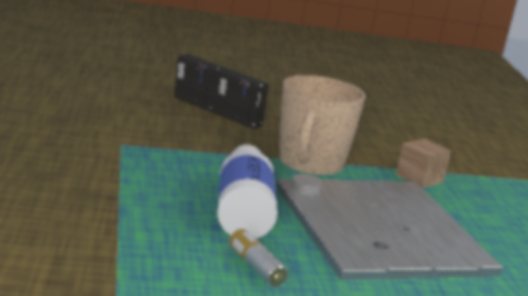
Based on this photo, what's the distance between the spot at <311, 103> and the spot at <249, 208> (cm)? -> 17.5 cm
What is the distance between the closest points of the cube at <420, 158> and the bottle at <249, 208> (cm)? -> 16.3 cm
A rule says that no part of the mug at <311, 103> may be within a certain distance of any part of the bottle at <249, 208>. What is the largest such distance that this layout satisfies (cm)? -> 4.0 cm
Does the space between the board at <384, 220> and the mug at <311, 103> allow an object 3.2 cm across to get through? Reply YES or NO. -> NO
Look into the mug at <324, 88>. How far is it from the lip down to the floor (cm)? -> 7.5 cm
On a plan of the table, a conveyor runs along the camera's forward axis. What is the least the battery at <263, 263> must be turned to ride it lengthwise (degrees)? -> 32 deg
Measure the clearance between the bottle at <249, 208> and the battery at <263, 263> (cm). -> 1.3 cm
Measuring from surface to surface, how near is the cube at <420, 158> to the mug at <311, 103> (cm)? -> 5.1 cm
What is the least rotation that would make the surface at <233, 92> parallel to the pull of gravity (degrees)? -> 0 deg
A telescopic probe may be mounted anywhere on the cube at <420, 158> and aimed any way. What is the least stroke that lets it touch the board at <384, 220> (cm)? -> 1.2 cm
